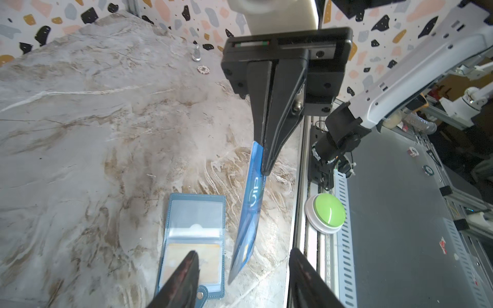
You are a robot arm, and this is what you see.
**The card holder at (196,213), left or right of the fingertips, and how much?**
Just about 0.085 m to the left.

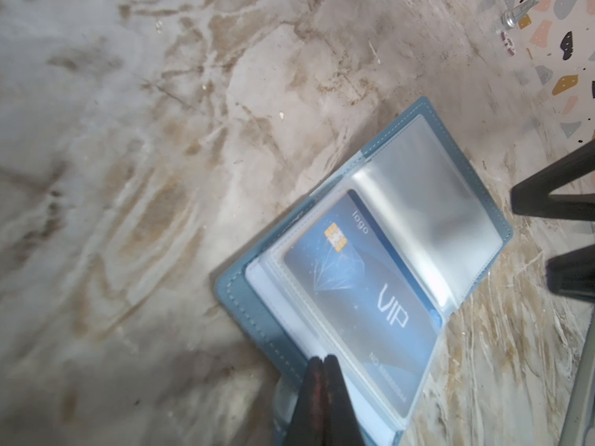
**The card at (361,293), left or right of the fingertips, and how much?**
Just about 0.017 m to the right.

